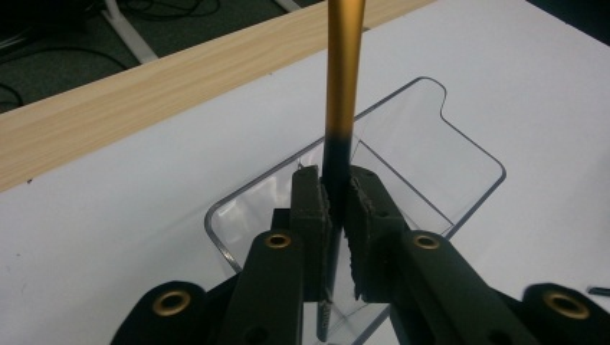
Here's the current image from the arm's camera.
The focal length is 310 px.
Which has the lower depth value, the spot at (79,56) or the spot at (85,229)?
The spot at (85,229)
Depth to the spot at (111,86), please. (in cm)
Around 29.0 centimeters
Is the spot at (26,45) in front of the spot at (99,281), as seen from the camera?
No
